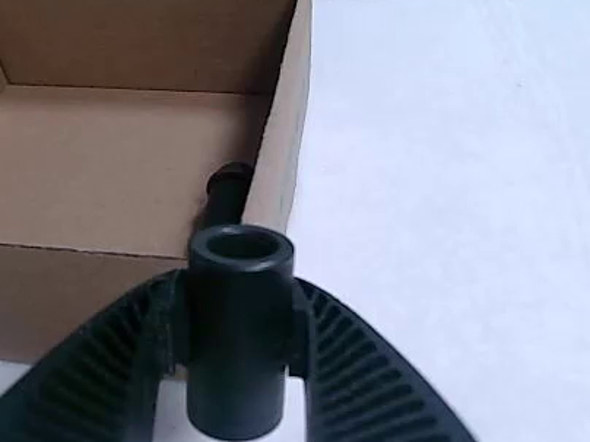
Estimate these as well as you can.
The segment joining the sleeve at pixel (241, 349) and the spot at pixel (97, 79) has a length of 194 mm.
The sleeve at pixel (241, 349) appears at a camera distance of 118 mm.
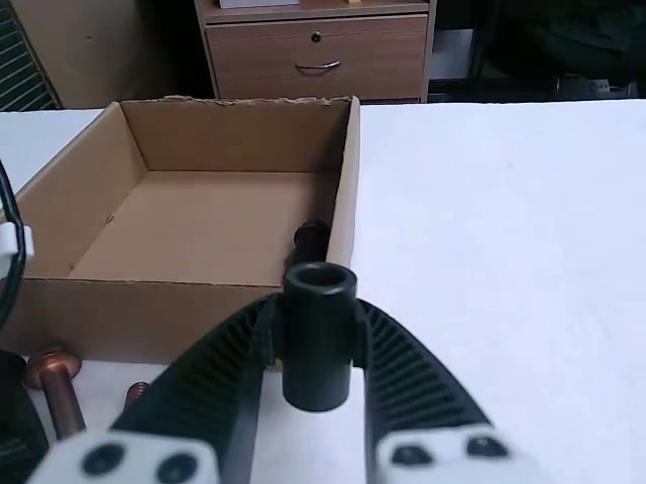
The segment joining the cardboard box at pixel (203, 141) and the sleeve at pixel (319, 348) has a length of 191 mm.
The cardboard box at pixel (203, 141) appears at a camera distance of 273 mm.
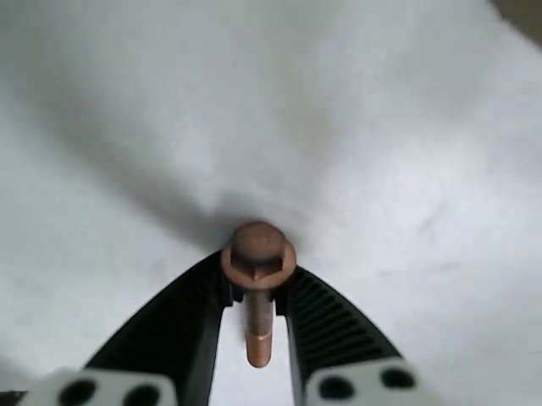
The segment joining the spot at pixel (365, 355) and the spot at pixel (35, 342) has a length of 178 mm.
The spot at pixel (210, 240) appears at a camera distance of 145 mm.
